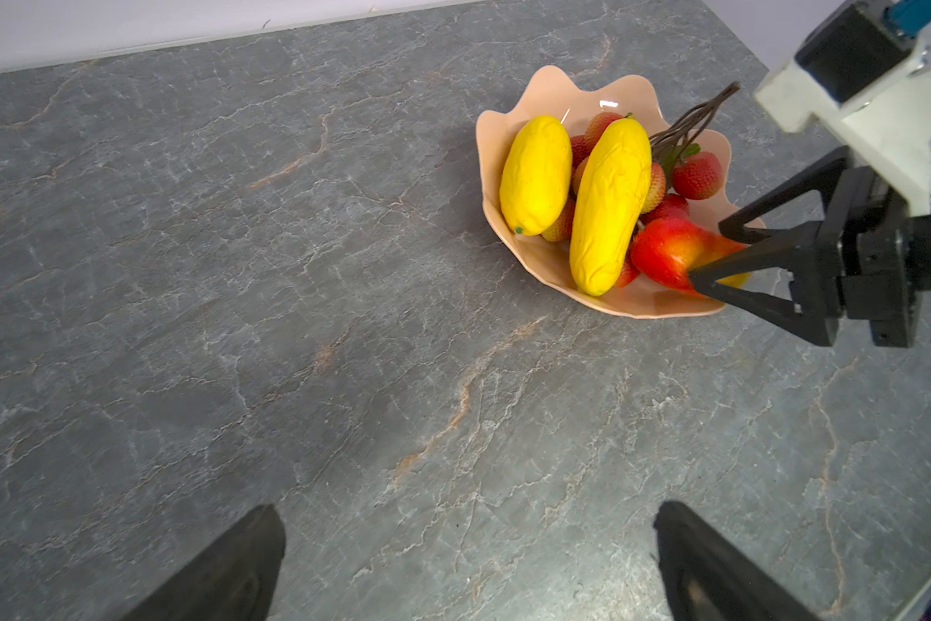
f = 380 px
How far must the end effector travel sideways and vertically to aim directly at the fruit bowl near (552, 97)?
(1) 9.5 centimeters right, 10.0 centimeters up
(2) 9.5 centimeters right, 10.0 centimeters down
(3) 9.5 centimeters left, 10.0 centimeters up
(4) 9.5 centimeters left, 10.0 centimeters down
(1)

